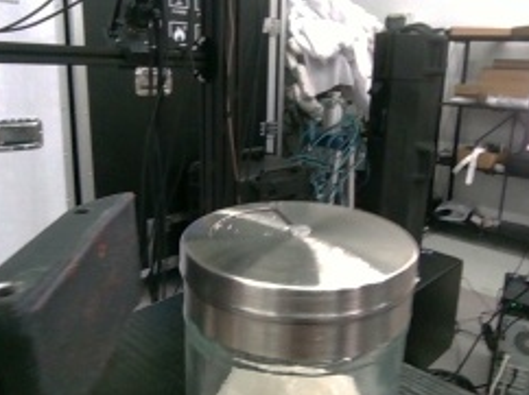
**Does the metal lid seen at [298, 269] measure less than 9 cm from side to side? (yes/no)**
Yes

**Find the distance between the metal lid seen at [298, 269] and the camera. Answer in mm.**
Approximately 87 mm.

